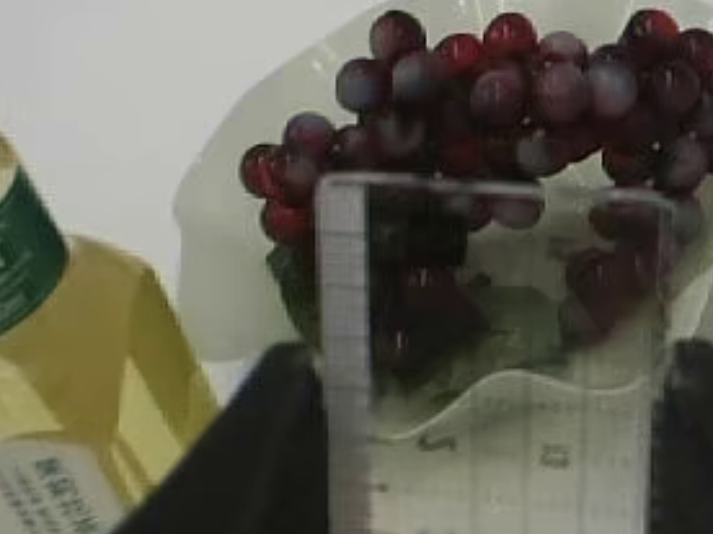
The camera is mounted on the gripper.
**Can you estimate how far the point at 701,6 is from the point at 187,91 in cm? Reply in plain English.**
My estimate is 25.6 cm.

**How far away from the viewer does the point at 701,6 sit in cm? Reply in plain English.**
It's about 45.5 cm away.

**The point at 189,457 and the point at 187,91: which is further from the camera? Reply in plain English.**
It's the point at 187,91.

